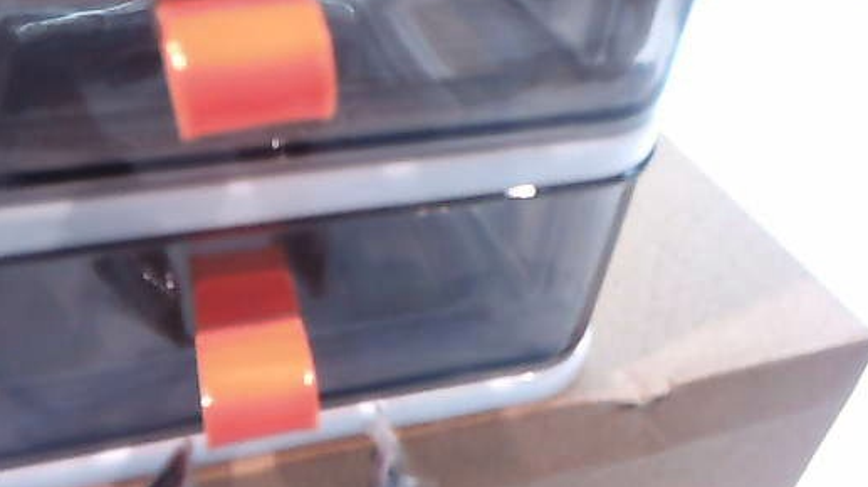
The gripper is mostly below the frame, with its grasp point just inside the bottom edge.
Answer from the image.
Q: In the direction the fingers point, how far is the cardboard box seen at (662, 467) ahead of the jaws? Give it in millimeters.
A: Around 47 mm
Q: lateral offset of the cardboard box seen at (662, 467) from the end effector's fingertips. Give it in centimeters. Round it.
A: 7 cm to the right
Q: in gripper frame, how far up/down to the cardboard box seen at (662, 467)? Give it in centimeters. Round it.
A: 5 cm down
